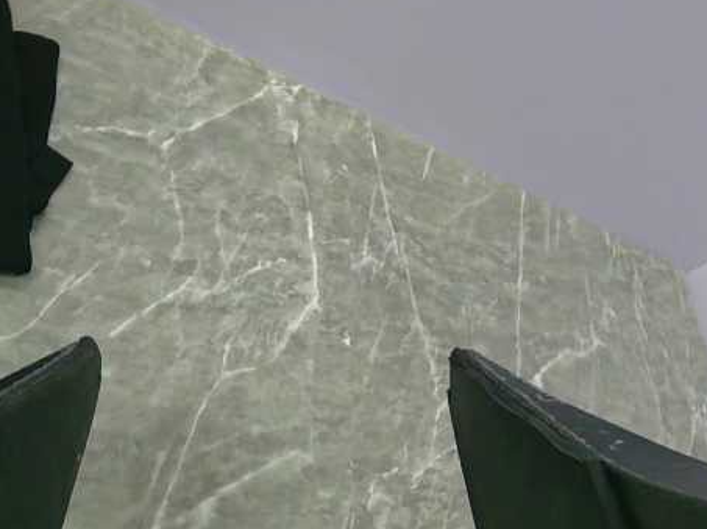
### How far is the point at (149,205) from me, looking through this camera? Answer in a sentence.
The point at (149,205) sits about 46.4 centimeters away.

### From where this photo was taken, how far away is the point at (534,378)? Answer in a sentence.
The point at (534,378) sits about 63.3 centimeters away.

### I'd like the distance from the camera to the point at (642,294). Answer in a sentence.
Its depth is about 84.9 centimeters.

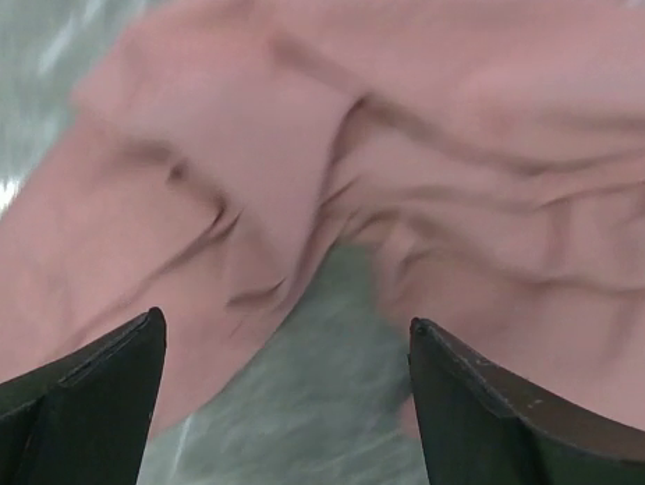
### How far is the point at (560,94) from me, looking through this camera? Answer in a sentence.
The point at (560,94) sits about 25.4 centimeters away.

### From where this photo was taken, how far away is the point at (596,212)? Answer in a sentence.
The point at (596,212) sits about 25.7 centimeters away.

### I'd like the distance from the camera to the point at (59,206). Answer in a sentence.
Its depth is about 23.1 centimeters.

